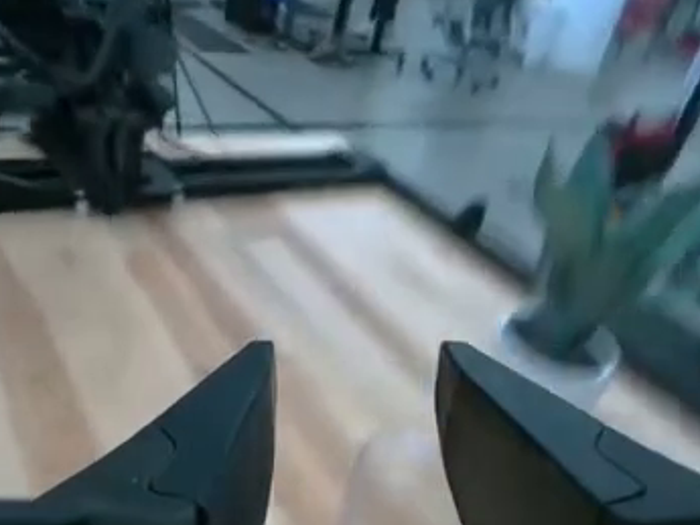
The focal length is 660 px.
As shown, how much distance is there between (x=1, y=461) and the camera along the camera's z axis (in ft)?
1.278

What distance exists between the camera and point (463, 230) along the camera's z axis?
33.25 inches

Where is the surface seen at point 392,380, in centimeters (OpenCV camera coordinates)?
(3.4, 9.9, 56.0)

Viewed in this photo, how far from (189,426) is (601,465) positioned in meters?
0.044

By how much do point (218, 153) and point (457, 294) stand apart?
38.1cm

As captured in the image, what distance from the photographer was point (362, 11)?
4700 mm

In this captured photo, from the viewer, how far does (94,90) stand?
1.523 ft

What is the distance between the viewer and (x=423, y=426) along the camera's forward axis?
519 mm

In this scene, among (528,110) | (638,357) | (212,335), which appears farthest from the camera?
(528,110)

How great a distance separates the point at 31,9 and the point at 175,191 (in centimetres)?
32.3

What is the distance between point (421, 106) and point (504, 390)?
418.2 centimetres

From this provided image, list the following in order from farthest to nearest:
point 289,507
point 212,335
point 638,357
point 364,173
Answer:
point 364,173 > point 638,357 > point 212,335 > point 289,507

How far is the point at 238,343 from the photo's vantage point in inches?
21.64

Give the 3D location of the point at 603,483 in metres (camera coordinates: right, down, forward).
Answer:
(0.024, 0.021, 0.064)

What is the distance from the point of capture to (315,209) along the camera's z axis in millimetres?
813

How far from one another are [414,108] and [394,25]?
1.040m

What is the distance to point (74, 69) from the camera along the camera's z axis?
45.3 centimetres

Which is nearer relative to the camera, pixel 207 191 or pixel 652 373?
pixel 652 373

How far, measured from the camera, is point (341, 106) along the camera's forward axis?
3719 mm

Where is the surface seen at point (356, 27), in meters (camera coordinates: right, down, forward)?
(0.031, -1.692, 4.739)

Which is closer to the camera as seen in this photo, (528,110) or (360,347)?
(360,347)

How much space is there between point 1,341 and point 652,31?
423.3 cm
